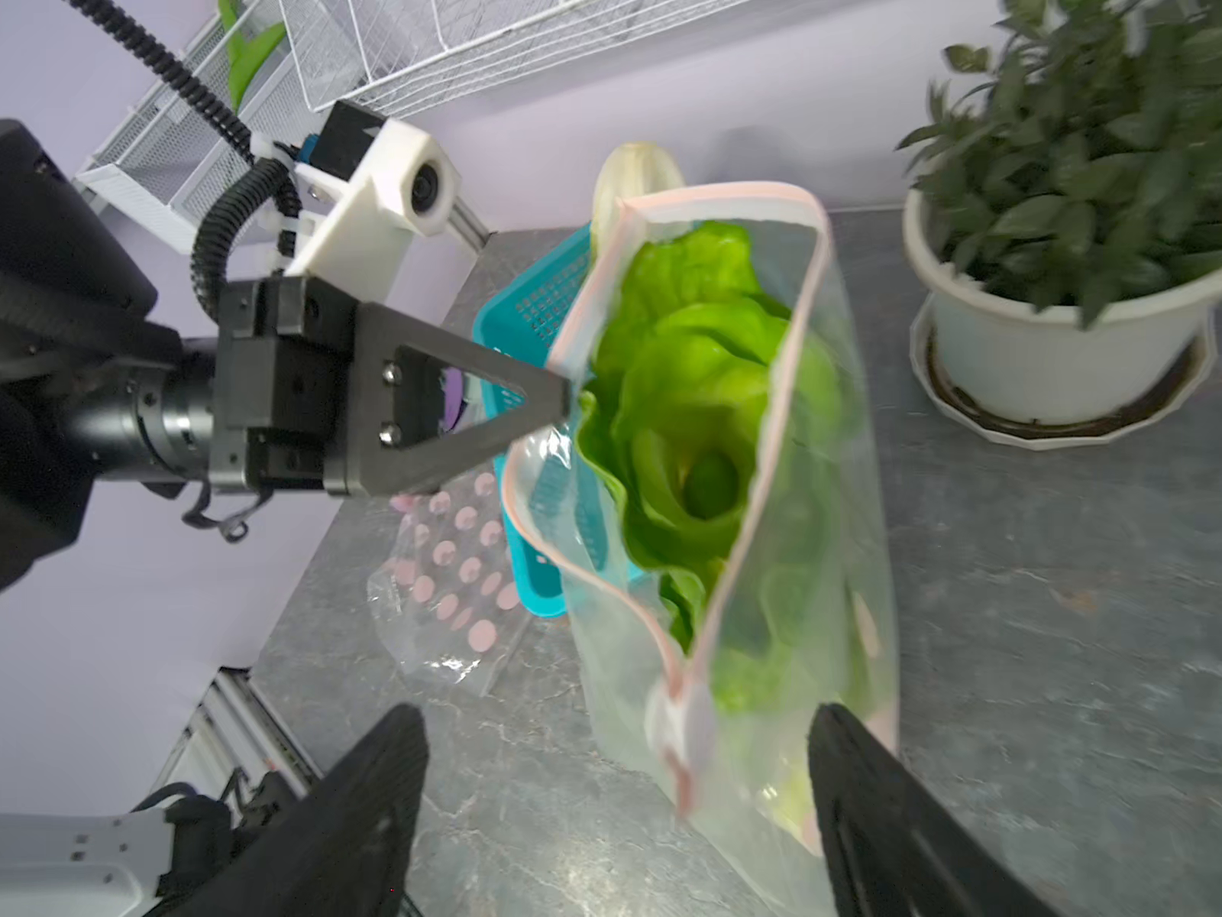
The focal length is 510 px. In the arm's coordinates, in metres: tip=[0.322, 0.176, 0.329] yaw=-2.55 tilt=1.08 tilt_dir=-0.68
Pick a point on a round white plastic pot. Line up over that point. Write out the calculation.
Round white plastic pot: pixel (1038, 371)
Where the gripper would land: (845, 768)
Offset right in the picture ≈ 0.156 m
Offset up in the picture ≈ 0.187 m
Picture right, in the arm's axes = (cos(yaw), sin(yaw)) = (cos(-2.55), sin(-2.55)) = (-0.830, -0.558)
Picture up, in the arm's axes = (-sin(yaw), cos(yaw)) = (0.558, -0.830)
Move = offset right × picture right + offset up × picture up = 0.156 × (-0.830, -0.558) + 0.187 × (0.558, -0.830) = (-0.025, -0.242) m
New position = tip + move = (0.322, 0.176) + (-0.025, -0.242) = (0.297, -0.066) m
Distance to move = √((-0.025)² + (-0.242)²) = 0.243 m
Lined up before moving (within 0.02 m)? 0.243 ≥ 0.02, so no
